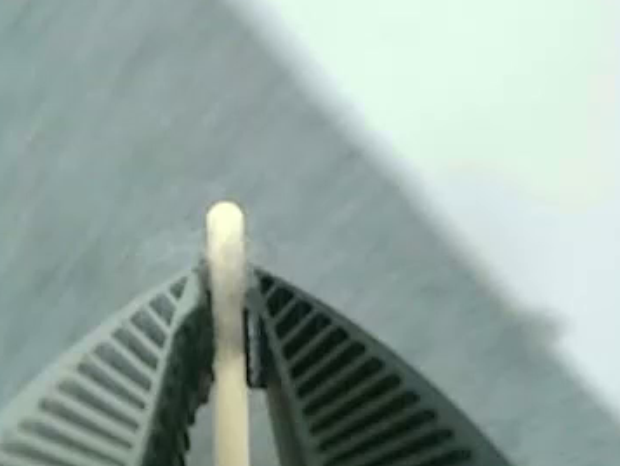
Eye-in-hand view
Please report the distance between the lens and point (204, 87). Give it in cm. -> The distance from the camera to point (204, 87) is 38.0cm.
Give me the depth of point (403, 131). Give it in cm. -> The range from the camera to point (403, 131) is 42.5cm.
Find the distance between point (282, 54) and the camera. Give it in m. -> The depth of point (282, 54) is 0.425m.
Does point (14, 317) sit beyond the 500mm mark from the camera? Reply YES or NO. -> NO
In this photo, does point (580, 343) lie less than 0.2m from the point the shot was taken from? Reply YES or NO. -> NO
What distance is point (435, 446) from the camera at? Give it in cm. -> From the viewpoint of this photo, point (435, 446) is 9.1cm away.
